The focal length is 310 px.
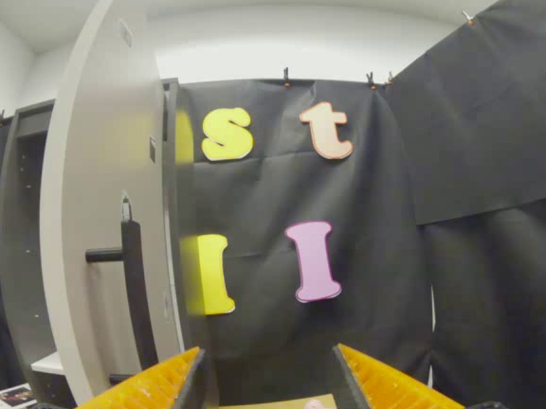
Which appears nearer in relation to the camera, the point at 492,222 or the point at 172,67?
the point at 492,222

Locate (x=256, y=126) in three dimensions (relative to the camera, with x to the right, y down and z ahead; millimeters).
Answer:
(-61, -336, 1114)

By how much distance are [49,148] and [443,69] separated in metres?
1.136

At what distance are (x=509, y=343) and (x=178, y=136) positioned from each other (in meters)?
1.073

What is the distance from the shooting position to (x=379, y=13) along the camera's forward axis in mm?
1580

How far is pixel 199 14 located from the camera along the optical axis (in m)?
1.554

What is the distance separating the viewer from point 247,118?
1115mm

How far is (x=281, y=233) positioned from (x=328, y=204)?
197 mm

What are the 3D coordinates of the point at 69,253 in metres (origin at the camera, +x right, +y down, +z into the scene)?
(-0.111, 0.027, 0.137)

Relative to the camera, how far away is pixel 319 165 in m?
1.079

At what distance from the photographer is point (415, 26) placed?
1.575 metres

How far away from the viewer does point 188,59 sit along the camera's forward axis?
140.2 cm

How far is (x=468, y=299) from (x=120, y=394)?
40.52 inches

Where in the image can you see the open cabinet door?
(103,198)

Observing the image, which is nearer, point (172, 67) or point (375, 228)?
point (375, 228)

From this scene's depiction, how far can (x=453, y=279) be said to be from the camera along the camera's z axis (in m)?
0.865

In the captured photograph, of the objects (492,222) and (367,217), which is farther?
(367,217)

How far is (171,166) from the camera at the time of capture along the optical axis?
0.498 meters
